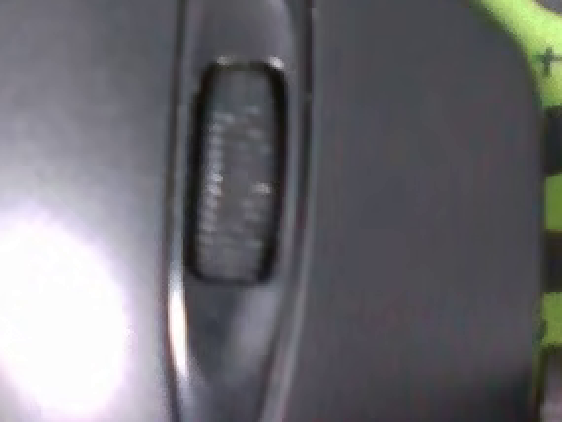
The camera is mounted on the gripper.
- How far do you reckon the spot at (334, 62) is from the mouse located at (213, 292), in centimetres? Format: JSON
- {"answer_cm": 2.2}
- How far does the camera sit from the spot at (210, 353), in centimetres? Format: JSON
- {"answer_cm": 10.1}
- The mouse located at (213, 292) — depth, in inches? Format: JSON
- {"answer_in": 4.0}
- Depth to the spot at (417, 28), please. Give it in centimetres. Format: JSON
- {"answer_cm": 10.8}
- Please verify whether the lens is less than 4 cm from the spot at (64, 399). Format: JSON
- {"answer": false}
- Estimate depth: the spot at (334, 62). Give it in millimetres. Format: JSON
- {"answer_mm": 104}
